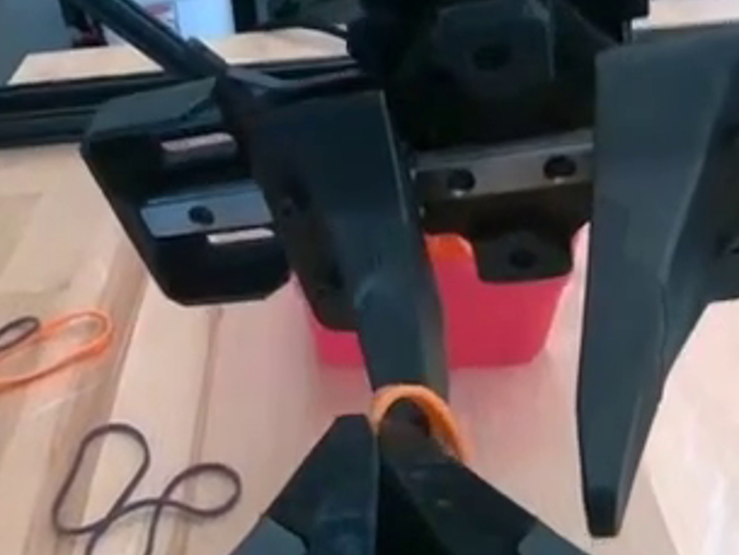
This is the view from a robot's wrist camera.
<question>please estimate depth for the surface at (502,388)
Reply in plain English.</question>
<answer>The depth is 366mm.</answer>
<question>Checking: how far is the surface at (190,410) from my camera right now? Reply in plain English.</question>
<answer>Close to 362mm.</answer>
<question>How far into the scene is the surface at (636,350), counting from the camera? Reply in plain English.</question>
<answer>Close to 116mm.</answer>
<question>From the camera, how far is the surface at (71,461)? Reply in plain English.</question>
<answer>It's about 341mm away.</answer>
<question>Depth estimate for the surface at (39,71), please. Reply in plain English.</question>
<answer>Approximately 700mm.</answer>
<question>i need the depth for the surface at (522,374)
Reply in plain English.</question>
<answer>Around 372mm.</answer>
